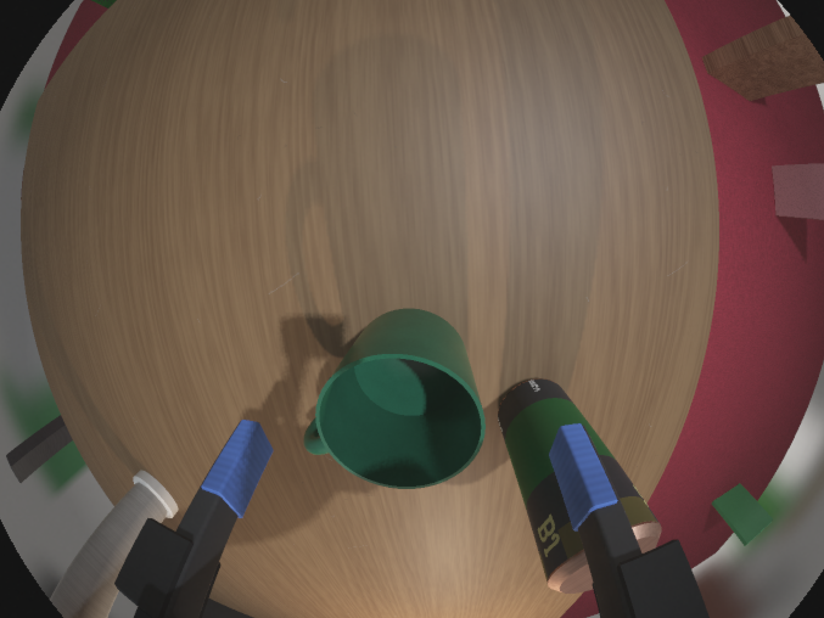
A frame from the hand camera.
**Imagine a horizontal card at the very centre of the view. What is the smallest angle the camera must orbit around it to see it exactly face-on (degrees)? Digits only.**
14

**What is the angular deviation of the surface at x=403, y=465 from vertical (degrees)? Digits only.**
0

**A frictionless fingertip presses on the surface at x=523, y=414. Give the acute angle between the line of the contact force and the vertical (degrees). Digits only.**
90

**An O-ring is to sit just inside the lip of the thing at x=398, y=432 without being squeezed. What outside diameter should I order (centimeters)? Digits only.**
7.2

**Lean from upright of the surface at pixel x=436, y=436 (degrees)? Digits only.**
0

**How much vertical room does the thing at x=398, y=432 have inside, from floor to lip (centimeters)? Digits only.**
6.6

